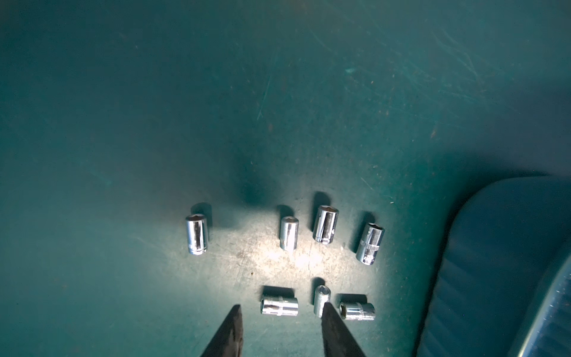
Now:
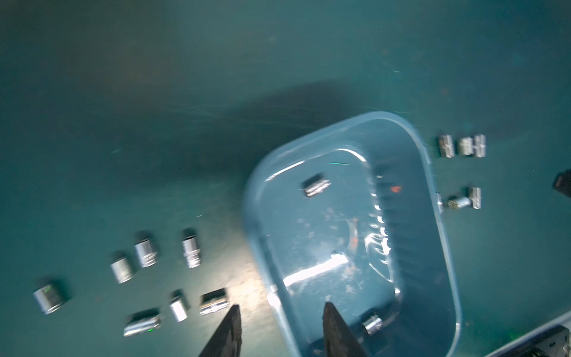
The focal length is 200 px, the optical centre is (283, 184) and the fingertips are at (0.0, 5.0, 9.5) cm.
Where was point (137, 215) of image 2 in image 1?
[330, 172]
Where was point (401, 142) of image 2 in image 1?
out of view
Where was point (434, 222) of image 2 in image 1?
out of view
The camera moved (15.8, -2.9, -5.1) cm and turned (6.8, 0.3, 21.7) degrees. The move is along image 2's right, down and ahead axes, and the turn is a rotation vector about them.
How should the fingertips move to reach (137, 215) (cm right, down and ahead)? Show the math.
Match in image 1: (330, 172)
Lens distortion: small
Corrected for the turn = (330, 172) rotated by (-6.8, -0.3, -21.7) degrees = (325, 179)
Parallax in x = 325 - 137 = 188 px
Pixels from centre = 325 - 283 = 42 px
Depth = (focal length * move right - pixels from centre * move ahead) / parallax = (200 * 15.8 - 42 * (-5.1)) / 188 = (3160 - (-214.2)) / 188 = 3374.2 / 188 = 17.9 cm
Right of the camera: about -13.1 cm
Down from the camera: about 2.6 cm
Offset = (right, down, depth) - fingertips = (-13.1, 2.6, 17.9) - (0.0, 5.0, 9.5) = (-13.1, -2.4, 8.4) cm
Would closing now pinch that exact spot? no
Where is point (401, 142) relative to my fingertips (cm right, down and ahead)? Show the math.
Match in image 1: out of view, so can't triangulate
Depth by eye: about 17.0 cm
Right of the camera: about 10.1 cm
Down from the camera: about -3.4 cm
Offset = (right, down, depth) - fingertips = (10.1, -3.4, 17.0) - (0.0, 5.0, 9.5) = (10.1, -8.4, 7.5) cm
Would closing now pinch that exact spot? no
